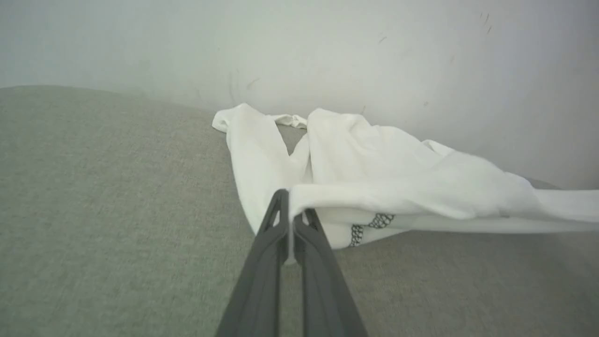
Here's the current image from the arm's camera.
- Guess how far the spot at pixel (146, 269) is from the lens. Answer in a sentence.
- As far as I can tell, the spot at pixel (146, 269) is 0.136 m from the camera.
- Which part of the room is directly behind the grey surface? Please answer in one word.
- Wall
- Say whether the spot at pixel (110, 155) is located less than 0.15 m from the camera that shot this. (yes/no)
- no
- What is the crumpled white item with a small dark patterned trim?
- It appears to be a white garment or a similar piece of cloth.
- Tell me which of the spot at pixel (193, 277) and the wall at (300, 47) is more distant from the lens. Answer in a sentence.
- Of the spot at pixel (193, 277) and the wall at (300, 47), the more distant from the viewpoint is the wall at (300, 47).
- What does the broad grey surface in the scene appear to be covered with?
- The grey surface appears to be covered with woven fabric.
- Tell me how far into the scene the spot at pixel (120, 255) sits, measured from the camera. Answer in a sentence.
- Along the camera's viewing axis, the spot at pixel (120, 255) is 0.139 m out.
